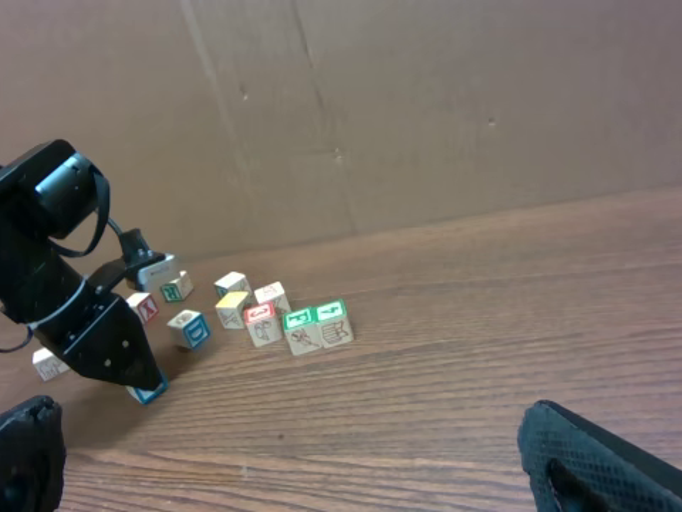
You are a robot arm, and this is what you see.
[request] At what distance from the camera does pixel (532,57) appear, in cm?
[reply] It's roughly 51.4 centimetres from the lens.
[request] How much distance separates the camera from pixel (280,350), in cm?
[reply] 45.3 centimetres, roughly.
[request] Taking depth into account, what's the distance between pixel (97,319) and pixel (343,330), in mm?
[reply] Estimated: 214 millimetres.
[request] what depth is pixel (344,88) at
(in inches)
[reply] Somewhere near 22.4 inches.
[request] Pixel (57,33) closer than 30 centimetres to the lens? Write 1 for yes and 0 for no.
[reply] 0
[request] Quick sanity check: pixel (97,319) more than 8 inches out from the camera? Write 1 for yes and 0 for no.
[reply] 1
